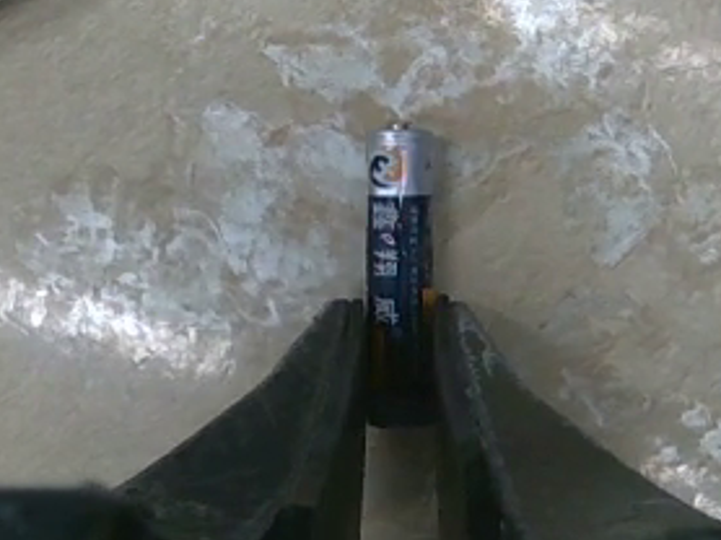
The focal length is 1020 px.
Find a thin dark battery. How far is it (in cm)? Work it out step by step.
Pixel: (400, 211)
Edge pixels: (399, 424), (402, 126)
Size in the image = sqrt((402 - 399)^2 + (424 - 126)^2) = 298 px
Actual size: about 4.3 cm
Distance = focal length * actual size / size in the image = 1020 * 4.3 / 298 = 14.7 cm
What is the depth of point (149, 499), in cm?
7.8
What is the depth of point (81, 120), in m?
0.156
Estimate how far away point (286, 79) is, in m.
0.153
